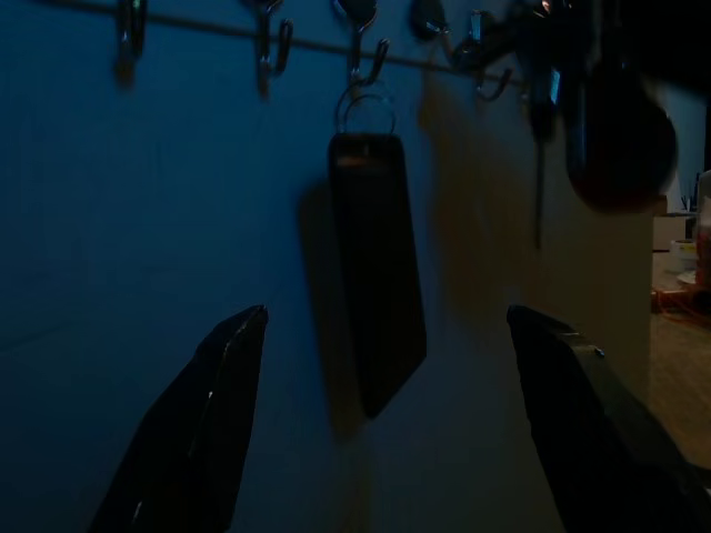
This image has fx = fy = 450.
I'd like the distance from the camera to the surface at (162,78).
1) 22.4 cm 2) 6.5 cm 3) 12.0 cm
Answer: 3) 12.0 cm
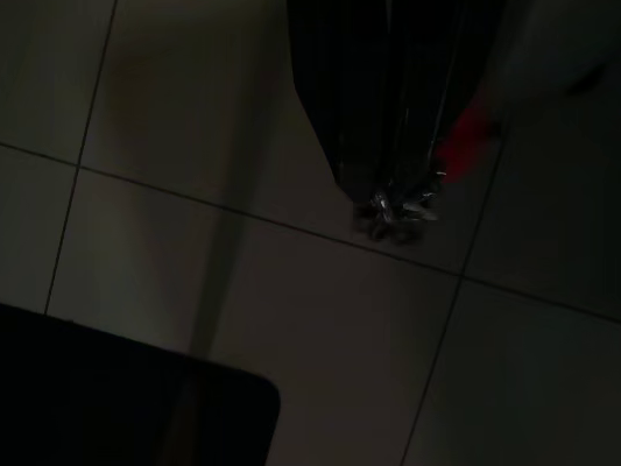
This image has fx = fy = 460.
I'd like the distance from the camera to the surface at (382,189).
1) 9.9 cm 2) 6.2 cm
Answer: 1) 9.9 cm
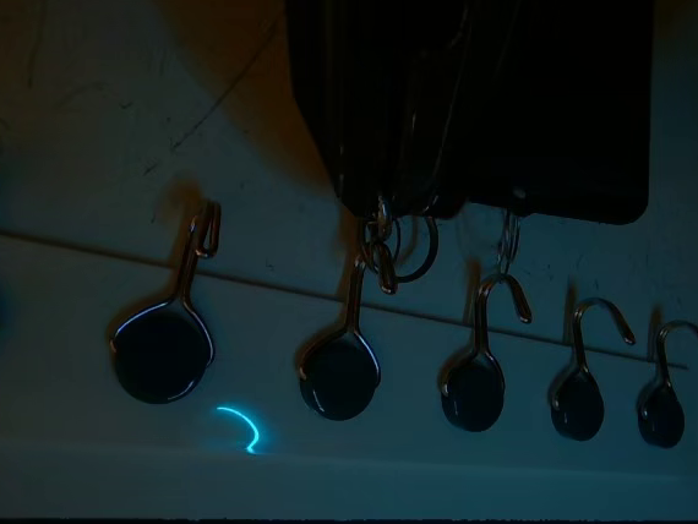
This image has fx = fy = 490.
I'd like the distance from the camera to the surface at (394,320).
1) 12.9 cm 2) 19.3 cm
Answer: 1) 12.9 cm
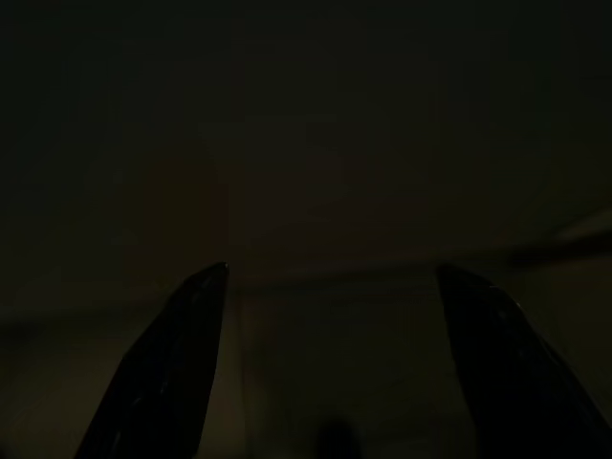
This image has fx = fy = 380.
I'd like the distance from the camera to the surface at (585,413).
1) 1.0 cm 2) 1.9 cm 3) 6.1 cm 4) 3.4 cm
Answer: 3) 6.1 cm
